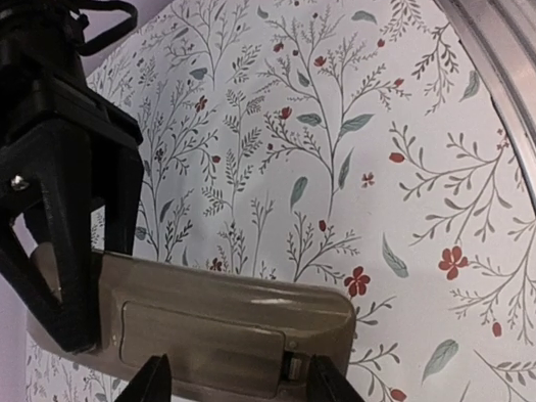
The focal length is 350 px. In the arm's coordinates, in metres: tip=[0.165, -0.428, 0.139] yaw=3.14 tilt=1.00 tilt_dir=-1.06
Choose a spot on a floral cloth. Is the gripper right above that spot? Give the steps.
Floral cloth: pixel (326, 147)
Where the gripper would land: (256, 372)
Error right in the picture ~ -0.019 m, after correcting for the viewing angle (in raw pixels, the point is right of the landing spot)
Error up in the picture ~ 0.145 m
Picture right, in the arm's axes = (cos(yaw), sin(yaw)) = (cos(3.14), sin(3.14)) = (-1.000, 0.002)
Picture up, in the arm's axes = (-sin(yaw), cos(yaw)) = (-0.002, -1.000)
Move = error right * picture right + error up * picture up = -0.019 * (-1.000, 0.002) + 0.145 * (-0.002, -1.000) = (0.019, -0.145) m
Goal = tip + move = (0.165, -0.428) + (0.019, -0.145) = (0.184, -0.573) m
Length of the move = sqrt(0.019**2 + (-0.145)**2) = 0.146 m
Lined up (within 0.02 m)? 0.146 >= 0.02, so no
